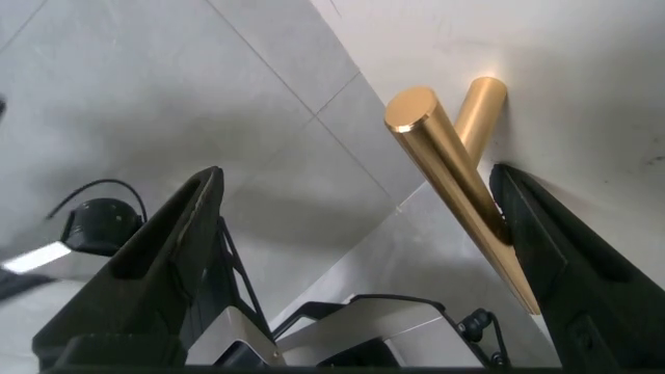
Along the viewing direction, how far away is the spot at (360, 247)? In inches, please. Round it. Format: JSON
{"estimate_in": 38}
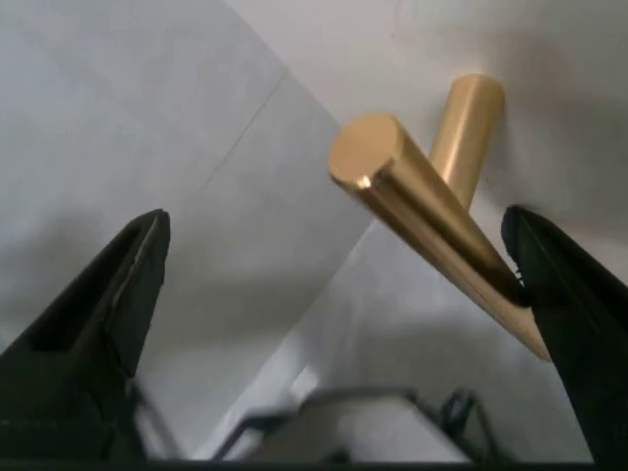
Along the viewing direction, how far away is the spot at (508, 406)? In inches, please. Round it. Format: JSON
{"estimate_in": 25}
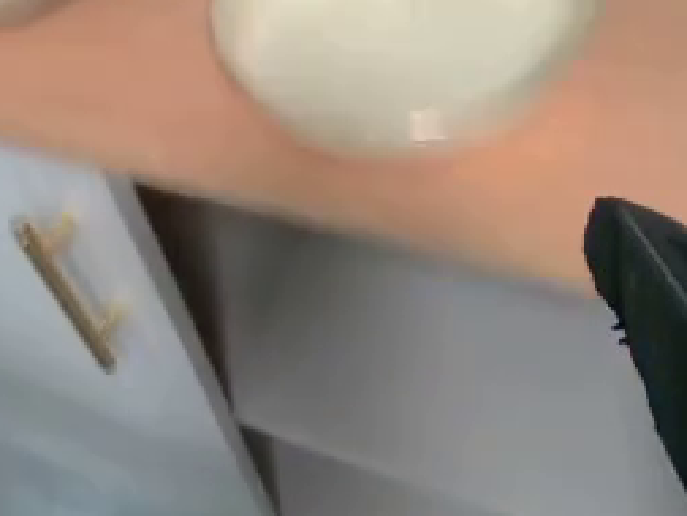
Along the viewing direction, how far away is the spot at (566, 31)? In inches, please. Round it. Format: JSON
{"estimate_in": 13}
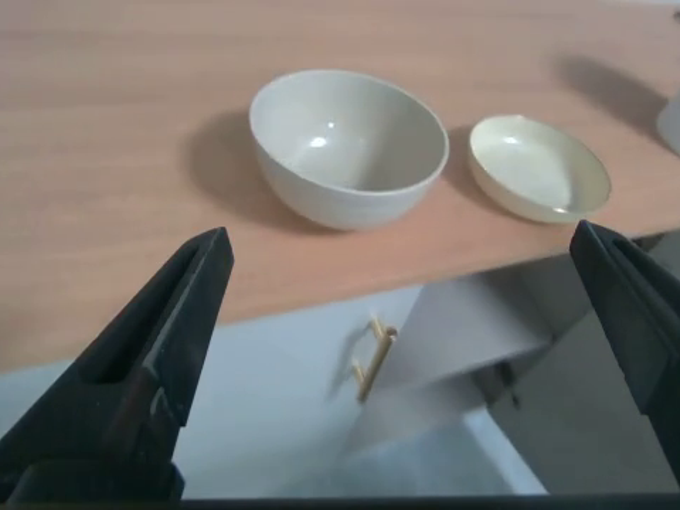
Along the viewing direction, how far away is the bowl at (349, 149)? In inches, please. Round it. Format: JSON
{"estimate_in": 15}
